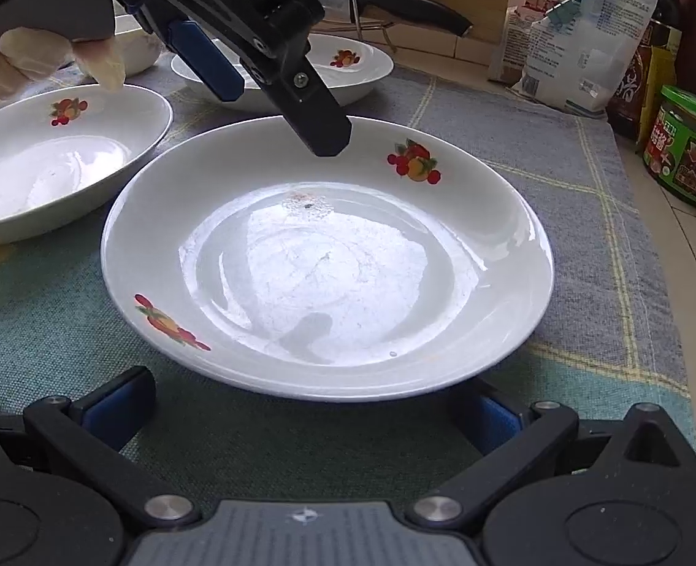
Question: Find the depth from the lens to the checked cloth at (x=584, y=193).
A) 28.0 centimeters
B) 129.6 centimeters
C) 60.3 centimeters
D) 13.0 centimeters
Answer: A

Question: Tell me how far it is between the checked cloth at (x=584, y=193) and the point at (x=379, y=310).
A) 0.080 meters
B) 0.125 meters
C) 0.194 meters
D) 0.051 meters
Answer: C

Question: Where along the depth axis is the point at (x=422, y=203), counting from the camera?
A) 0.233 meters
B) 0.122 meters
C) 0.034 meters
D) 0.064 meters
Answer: A

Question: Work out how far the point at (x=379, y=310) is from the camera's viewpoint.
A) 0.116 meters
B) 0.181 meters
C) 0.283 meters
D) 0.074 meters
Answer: B

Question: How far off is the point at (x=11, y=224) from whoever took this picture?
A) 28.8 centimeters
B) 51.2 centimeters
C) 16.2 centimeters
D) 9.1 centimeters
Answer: C

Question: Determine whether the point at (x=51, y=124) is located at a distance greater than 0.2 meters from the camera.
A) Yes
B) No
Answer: A

